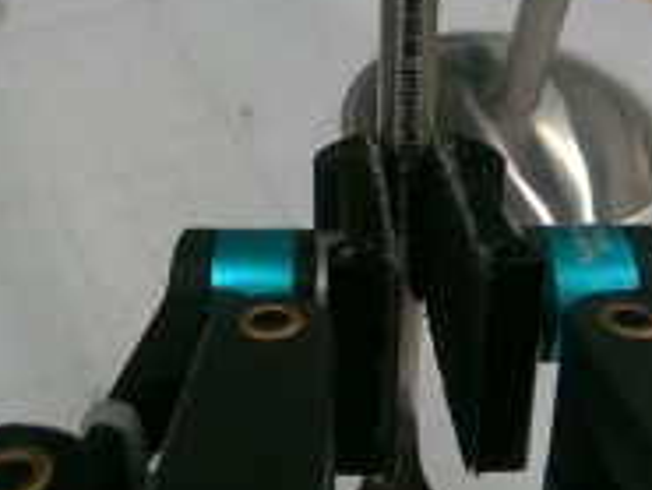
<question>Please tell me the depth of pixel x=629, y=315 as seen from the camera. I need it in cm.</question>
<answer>7.1 cm</answer>
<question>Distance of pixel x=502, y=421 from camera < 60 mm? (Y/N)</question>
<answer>N</answer>
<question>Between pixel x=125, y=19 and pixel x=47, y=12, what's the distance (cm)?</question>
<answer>4.1 cm</answer>
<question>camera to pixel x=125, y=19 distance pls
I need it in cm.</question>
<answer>38.6 cm</answer>
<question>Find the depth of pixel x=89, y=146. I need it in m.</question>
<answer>0.324 m</answer>
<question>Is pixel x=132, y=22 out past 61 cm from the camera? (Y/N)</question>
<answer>N</answer>
